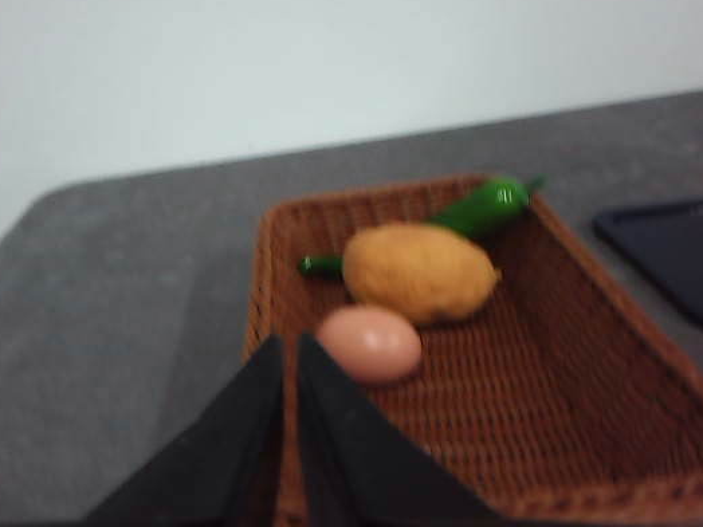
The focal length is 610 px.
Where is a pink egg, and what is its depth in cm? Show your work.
Pixel: (368, 343)
Edges: (339, 309), (407, 376)
Size in the image = sqrt((407 - 339)^2 + (376 - 309)^2) = 95 px
Actual size ≈ 5.1 cm
Depth = focal length * actual size / size in the image = 610 * 5.1 / 95 = 32.7 cm
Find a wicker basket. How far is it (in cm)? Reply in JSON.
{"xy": [603, 366], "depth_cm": 30.4}
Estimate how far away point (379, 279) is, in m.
0.370
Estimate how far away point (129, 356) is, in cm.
42.2
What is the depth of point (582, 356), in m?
0.320
